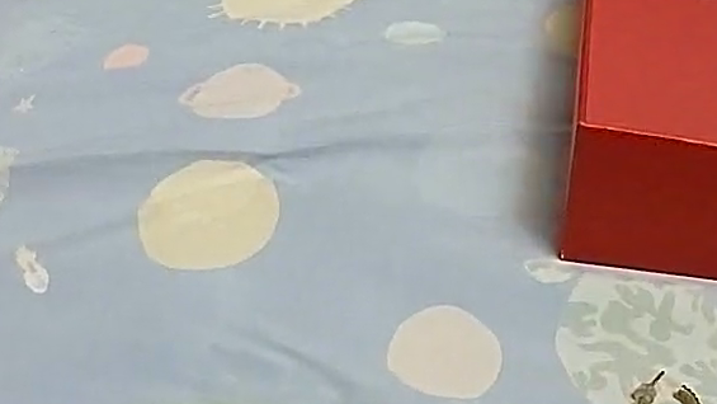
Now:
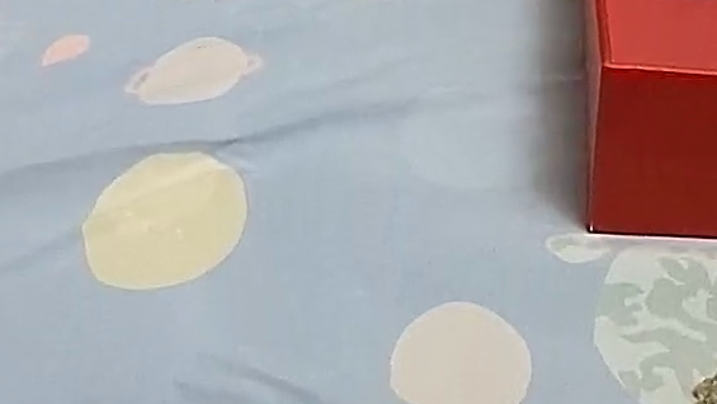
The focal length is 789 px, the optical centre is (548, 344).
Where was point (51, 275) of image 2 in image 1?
[107, 249]
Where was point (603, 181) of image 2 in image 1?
[574, 219]
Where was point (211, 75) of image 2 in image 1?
[255, 96]
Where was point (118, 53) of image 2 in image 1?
[174, 67]
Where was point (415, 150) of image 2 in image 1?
[424, 179]
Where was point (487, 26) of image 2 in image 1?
[495, 78]
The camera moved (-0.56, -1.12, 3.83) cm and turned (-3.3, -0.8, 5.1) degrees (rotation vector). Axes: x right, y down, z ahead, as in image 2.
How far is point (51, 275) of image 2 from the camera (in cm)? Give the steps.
In image 1: (107, 249)
Lens distortion: too large to triangulate
Depth ≈ 17.1 cm
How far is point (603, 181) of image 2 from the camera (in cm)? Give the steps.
In image 1: (574, 219)
Lens distortion: small
With the camera's turn undone = (574, 219) rotated by (3.3, 0.8, -5.1) degrees = (572, 170)
Parallax in x = 572 - 603 = -31 px
Pixels from centre = 572 - 548 = 24 px
Depth = (focal length × move right - pixels from centre × move ahead) / parallax = (789 × (-0.56) - 24 × 3.83) / (-31) = (-441.84 - 91.92) / (-31) = -533.76 / (-31) = 17.2 cm
